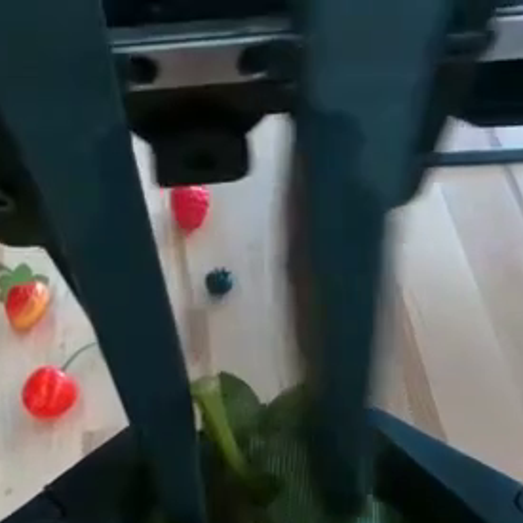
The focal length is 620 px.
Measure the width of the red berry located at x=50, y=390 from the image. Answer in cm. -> 2.5 centimetres
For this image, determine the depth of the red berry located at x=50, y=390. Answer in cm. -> 29.0 centimetres
